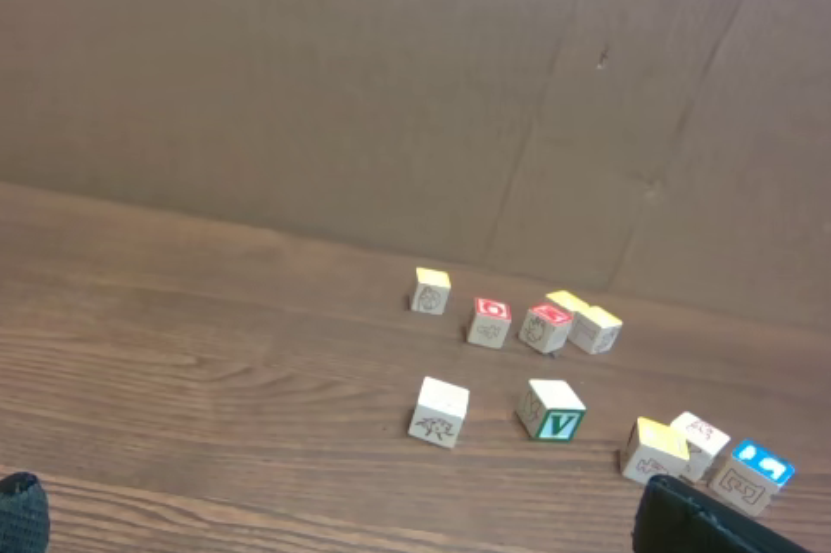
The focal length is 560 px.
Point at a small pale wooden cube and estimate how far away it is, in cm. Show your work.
Position in the image: (444, 400)
Opposite edges: (430, 443), (449, 383)
Span in the image = √((449 - 430)² + (443 - 383)²) = 63 px
Actual span ≈ 4.0 cm
Distance = focal length · actual span / span in the image = 560 · 4.0 / 63 = 35.6 cm
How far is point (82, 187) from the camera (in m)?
0.613
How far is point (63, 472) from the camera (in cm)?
29.2
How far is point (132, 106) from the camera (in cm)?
56.7
